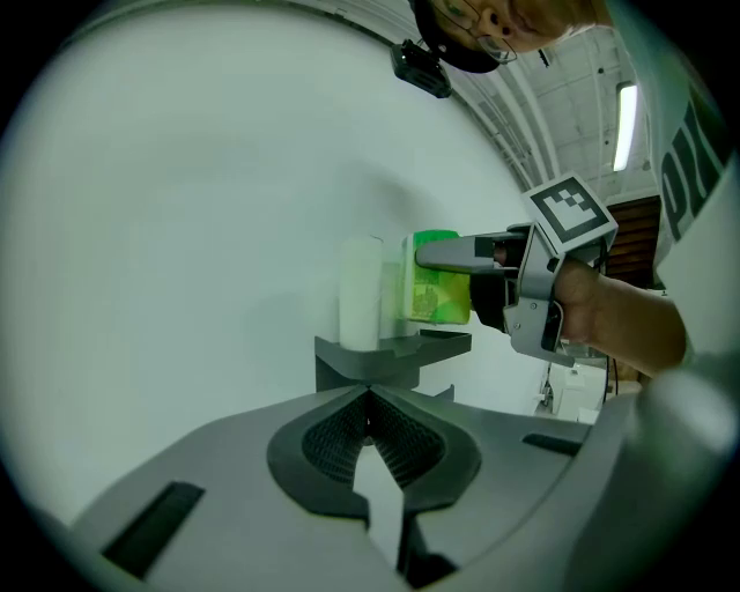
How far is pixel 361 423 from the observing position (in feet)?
0.306

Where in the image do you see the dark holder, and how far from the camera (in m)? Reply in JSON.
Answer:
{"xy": [387, 353], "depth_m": 0.131}

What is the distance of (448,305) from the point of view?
16.9 centimetres

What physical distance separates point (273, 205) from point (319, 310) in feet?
0.443

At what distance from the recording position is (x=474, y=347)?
37.9cm

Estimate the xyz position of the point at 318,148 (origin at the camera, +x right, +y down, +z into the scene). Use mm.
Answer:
(-76, -218, 204)

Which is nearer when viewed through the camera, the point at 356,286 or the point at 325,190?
the point at 356,286

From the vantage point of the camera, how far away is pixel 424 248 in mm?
157

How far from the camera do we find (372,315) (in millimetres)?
142

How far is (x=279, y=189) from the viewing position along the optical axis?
17.7cm

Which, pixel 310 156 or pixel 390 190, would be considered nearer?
pixel 310 156

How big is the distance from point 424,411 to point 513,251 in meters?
0.145

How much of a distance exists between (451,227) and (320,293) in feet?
1.074

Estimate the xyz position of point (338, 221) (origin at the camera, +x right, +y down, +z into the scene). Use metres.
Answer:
(-0.042, -0.099, 0.215)

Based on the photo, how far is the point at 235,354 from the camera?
5.70 inches

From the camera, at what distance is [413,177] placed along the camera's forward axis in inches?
12.01

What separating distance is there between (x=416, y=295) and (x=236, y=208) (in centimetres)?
21.5
